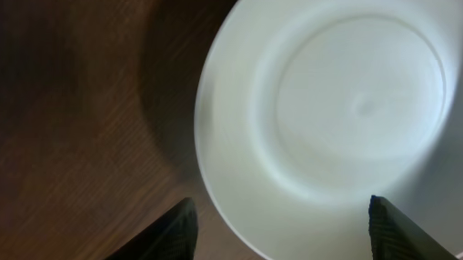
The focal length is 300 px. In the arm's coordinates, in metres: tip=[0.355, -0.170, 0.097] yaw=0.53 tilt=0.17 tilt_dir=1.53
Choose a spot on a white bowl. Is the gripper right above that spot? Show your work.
White bowl: pixel (370, 99)
Where the gripper would land: (262, 118)
Offset right in the image ≈ 0.073 m
Offset up in the image ≈ 0.010 m
Image right, in the arm's axes = (cos(yaw), sin(yaw)) = (cos(0.53), sin(0.53)) = (0.863, 0.506)
Image up, in the arm's axes = (-sin(yaw), cos(yaw)) = (-0.506, 0.863)
Move = offset right × image right + offset up × image up = 0.073 × (0.863, 0.506) + 0.010 × (-0.506, 0.863) = (0.058, 0.046) m
Target = tip + move = (0.355, -0.170) + (0.058, 0.046) = (0.413, -0.124) m
Distance to move = √(0.058² + 0.046²) = 0.074 m
Lined up (within 0.02 m)? 0.074 ≥ 0.02, so no
